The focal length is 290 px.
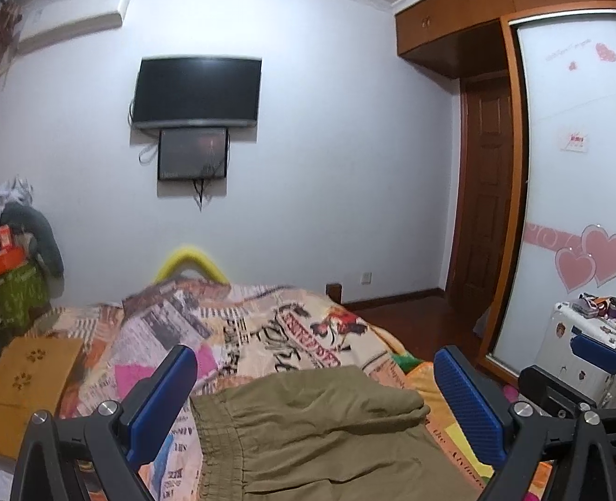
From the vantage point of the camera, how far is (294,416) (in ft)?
1.274

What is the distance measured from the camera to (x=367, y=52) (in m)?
1.724

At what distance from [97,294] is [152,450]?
6.111ft

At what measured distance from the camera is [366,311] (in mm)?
2171

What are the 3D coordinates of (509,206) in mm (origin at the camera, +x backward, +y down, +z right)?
(-1757, -353, 1515)

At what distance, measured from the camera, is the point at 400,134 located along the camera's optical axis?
1985mm

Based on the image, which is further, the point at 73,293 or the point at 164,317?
the point at 73,293

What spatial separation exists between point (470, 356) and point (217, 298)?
5.046ft

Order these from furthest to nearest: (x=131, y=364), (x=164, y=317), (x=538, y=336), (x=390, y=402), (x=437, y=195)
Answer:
(x=437, y=195), (x=538, y=336), (x=164, y=317), (x=131, y=364), (x=390, y=402)

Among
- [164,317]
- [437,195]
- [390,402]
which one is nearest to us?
[390,402]

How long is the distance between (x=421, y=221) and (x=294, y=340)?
1.857 m

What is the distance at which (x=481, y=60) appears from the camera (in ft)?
4.913

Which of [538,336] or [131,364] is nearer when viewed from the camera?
[131,364]

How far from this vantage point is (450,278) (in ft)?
7.755

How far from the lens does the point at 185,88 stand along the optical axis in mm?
1326

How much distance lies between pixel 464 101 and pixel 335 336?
94.09 inches

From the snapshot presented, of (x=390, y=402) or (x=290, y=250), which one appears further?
(x=290, y=250)

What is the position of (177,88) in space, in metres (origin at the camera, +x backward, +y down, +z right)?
(-1.307, -0.924, -0.736)

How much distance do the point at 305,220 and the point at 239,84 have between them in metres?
0.963

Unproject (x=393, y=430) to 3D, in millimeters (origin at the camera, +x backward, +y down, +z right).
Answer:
(-404, 307, 146)

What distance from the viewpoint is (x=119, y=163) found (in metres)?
1.340

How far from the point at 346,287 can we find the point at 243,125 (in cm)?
133.8

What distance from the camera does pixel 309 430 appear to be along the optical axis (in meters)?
0.368
